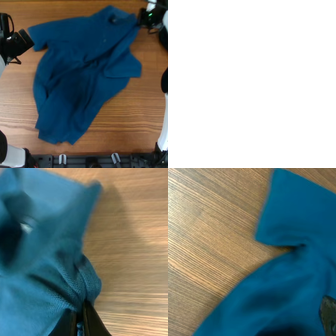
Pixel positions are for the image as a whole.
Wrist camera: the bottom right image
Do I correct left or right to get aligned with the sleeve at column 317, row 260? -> right
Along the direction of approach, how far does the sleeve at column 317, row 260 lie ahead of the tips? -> 181 mm
